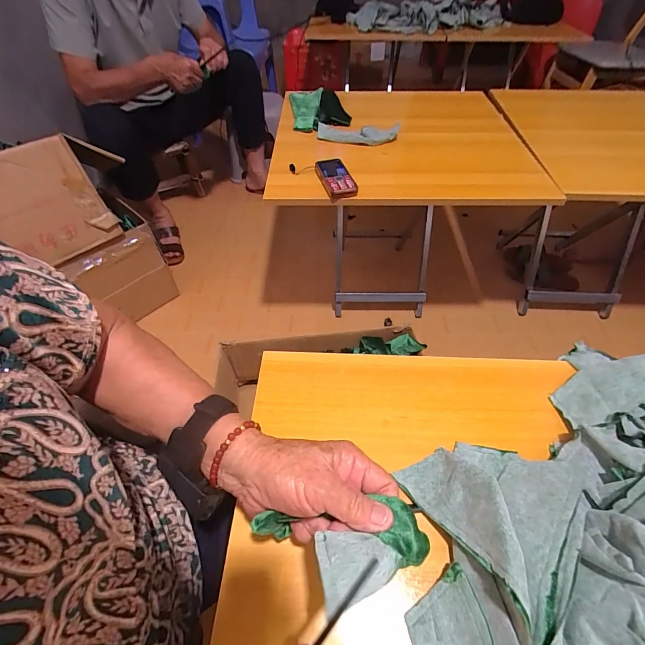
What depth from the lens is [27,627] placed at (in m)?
0.186

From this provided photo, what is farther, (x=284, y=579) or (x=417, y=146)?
(x=417, y=146)

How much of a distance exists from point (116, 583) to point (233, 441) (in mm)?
124

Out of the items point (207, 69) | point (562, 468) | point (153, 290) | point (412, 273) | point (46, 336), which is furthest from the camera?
point (412, 273)

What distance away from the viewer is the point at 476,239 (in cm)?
142.3

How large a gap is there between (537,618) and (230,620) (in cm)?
23.4

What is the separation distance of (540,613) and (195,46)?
1.596m

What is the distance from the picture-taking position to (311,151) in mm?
804

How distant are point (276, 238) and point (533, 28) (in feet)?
5.085

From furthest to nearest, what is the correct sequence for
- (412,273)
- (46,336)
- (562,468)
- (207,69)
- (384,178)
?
1. (412,273)
2. (207,69)
3. (384,178)
4. (562,468)
5. (46,336)

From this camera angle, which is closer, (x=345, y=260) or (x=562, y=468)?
(x=562, y=468)

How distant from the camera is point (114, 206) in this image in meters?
1.099

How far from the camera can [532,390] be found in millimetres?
414

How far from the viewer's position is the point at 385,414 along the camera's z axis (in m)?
0.396

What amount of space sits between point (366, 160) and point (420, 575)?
780 mm

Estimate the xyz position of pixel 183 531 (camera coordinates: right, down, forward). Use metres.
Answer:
(-0.154, 0.231, 0.386)

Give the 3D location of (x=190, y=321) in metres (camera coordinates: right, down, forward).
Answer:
(-0.469, -0.003, 1.235)

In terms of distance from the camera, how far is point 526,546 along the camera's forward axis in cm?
28.2

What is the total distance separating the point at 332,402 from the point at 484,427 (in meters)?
0.170

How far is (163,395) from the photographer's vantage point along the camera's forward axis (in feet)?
0.975

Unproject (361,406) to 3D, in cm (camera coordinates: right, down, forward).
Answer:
(4.5, 9.6, 40.1)

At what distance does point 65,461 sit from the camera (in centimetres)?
22.7

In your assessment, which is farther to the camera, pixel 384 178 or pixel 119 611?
pixel 384 178
